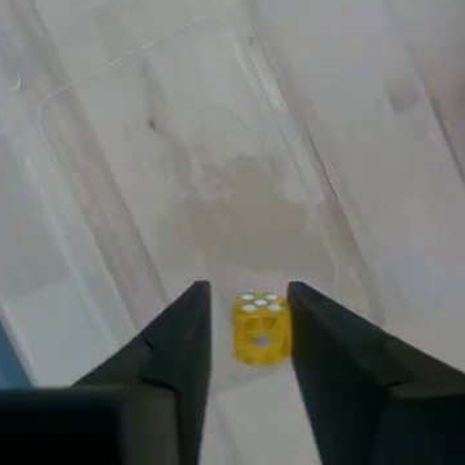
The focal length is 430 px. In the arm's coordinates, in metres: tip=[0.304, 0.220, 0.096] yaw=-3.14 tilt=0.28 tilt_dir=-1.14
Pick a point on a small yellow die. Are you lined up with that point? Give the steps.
Small yellow die: at (260, 327)
Going straight down, the gripper lands at: (260, 243)
Error right in the picture ≈ 0.002 m
Error up in the picture ≈ -0.006 m
Picture right, in the arm's axes = (cos(yaw), sin(yaw)) = (cos(-3.14), sin(-3.14)) = (-1.000, -0.002)
Picture up, in the arm's axes = (-sin(yaw), cos(yaw)) = (0.002, -1.000)
Move = error right * picture right + error up * picture up = 0.002 * (-1.000, -0.002) + (-0.006) * (0.002, -1.000) = (-0.002, 0.006) m
Target = tip + move = (0.304, 0.220) + (-0.002, 0.006) = (0.302, 0.226) m
Length of the move = sqrt((-0.002)^2 + 0.006^2) = 0.006 m
Lined up (within 0.02 m)? 0.006 < 0.02, so yes
